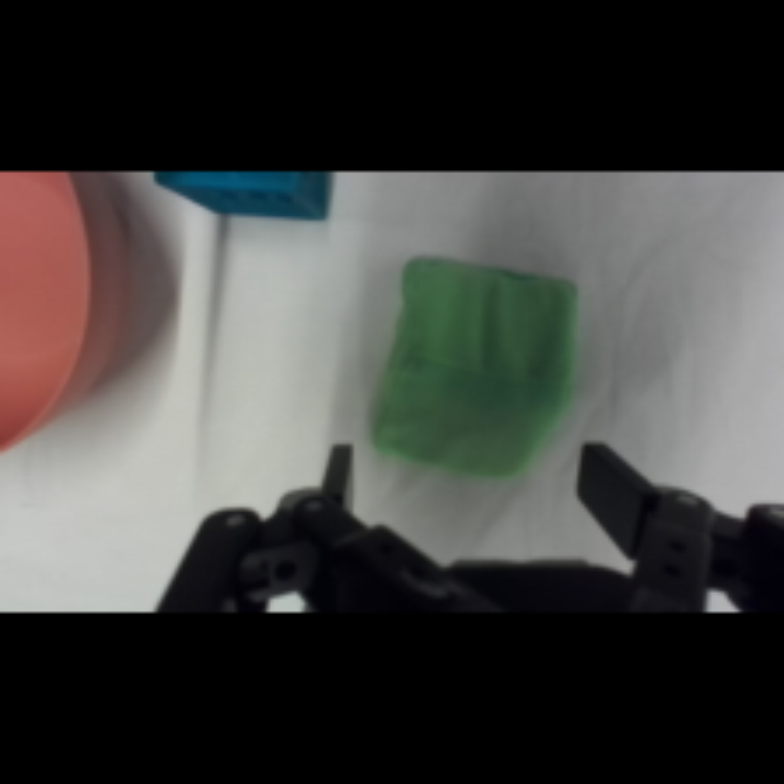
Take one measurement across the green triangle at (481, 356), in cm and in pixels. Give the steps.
True span ~ 9.4 cm
Endpoints: (457, 472), (500, 270)
Span in the image = sqrt((500 - 457)**2 + (472 - 270)**2) = 207 px
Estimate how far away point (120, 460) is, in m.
0.23
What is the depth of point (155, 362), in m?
0.22
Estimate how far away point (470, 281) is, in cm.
18.9
